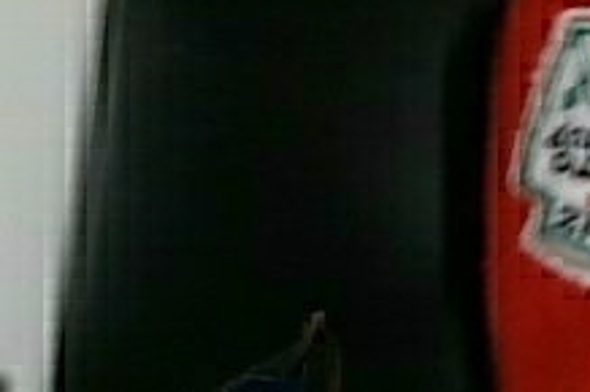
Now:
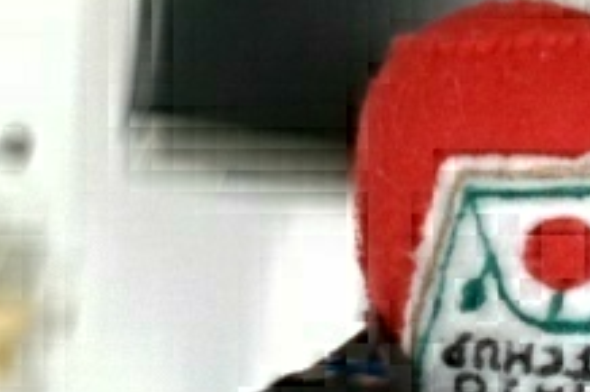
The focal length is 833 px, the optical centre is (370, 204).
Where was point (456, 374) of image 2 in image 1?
moved
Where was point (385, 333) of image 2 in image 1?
moved
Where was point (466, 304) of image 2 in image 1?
moved
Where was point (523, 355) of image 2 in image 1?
moved
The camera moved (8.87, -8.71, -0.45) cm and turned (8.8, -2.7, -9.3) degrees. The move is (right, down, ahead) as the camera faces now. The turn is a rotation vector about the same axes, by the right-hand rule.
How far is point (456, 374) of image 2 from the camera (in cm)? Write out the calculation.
Match in image 1: it moved, so can't triangulate
Depth by eye ≈ 14.0 cm
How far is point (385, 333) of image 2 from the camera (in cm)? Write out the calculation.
Match in image 1: it moved, so can't triangulate
Depth by eye ≈ 14.8 cm
